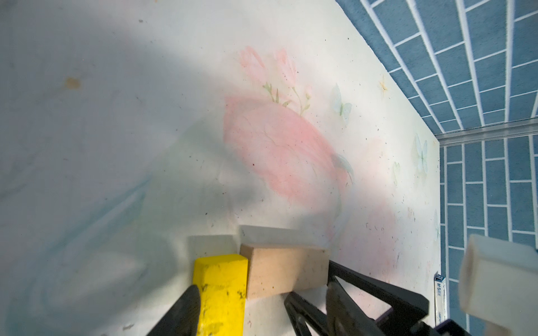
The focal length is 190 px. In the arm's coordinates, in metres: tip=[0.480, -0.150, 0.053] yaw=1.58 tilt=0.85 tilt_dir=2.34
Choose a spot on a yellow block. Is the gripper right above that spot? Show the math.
Yellow block: pixel (221, 290)
Going straight down, the gripper lands at: (236, 271)
Gap right in the picture ≈ -0.009 m
Gap up in the picture ≈ -0.008 m
Picture right, in the arm's axes = (cos(yaw), sin(yaw)) = (cos(1.58), sin(1.58)) = (-0.009, 1.000)
Picture up, in the arm's axes = (-sin(yaw), cos(yaw)) = (-1.000, -0.009)
Move = gap right · picture right + gap up · picture up = -0.009 · (-0.009, 1.000) + (-0.008) · (-1.000, -0.009) = (0.008, -0.009) m
Target = tip + move = (0.480, -0.150) + (0.008, -0.009) = (0.488, -0.159) m
Length of the move = √(0.008² + (-0.009)²) = 0.012 m
Lined up (within 0.02 m)? 0.012 < 0.02, so yes
